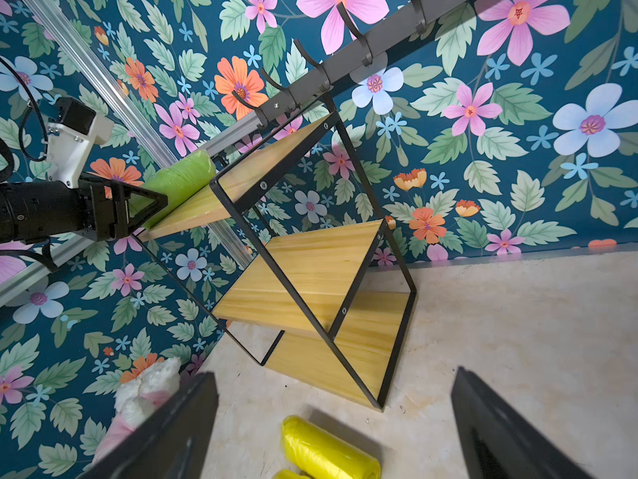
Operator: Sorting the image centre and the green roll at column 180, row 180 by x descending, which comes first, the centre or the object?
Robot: the centre
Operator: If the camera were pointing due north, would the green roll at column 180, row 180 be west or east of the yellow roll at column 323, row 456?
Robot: west
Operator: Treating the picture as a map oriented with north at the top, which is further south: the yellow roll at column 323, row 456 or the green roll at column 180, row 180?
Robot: the yellow roll
